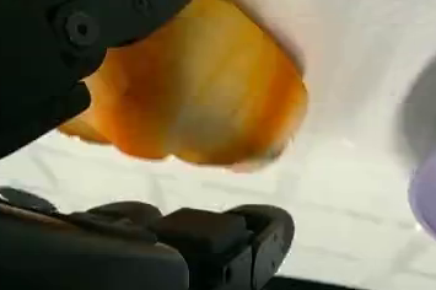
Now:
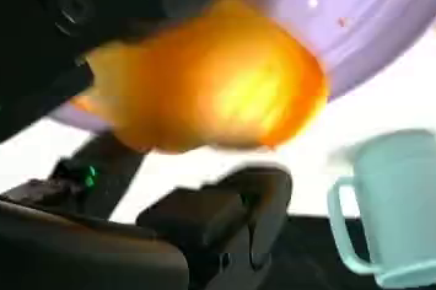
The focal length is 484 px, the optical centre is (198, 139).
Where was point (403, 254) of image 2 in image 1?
out of view
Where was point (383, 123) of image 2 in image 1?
out of view
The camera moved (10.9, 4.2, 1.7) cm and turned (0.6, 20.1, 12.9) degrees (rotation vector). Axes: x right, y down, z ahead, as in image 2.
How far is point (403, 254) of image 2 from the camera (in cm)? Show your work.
Same point in image 1: out of view, so can't triangulate
Depth ≈ 30.5 cm
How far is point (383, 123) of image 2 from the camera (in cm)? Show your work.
Same point in image 1: out of view, so can't triangulate
Depth ≈ 32.9 cm
